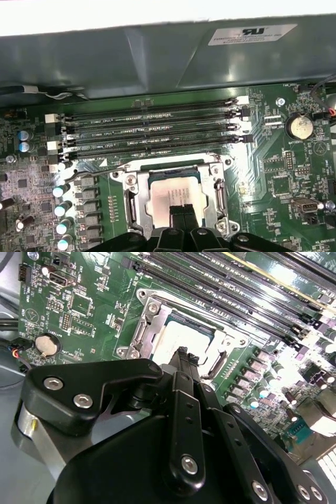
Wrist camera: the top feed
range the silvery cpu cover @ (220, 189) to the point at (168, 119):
72 mm
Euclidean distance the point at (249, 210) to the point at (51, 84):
181 mm
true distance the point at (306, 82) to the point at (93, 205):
208 mm
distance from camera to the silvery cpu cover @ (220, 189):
193 mm
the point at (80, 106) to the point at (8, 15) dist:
151 mm
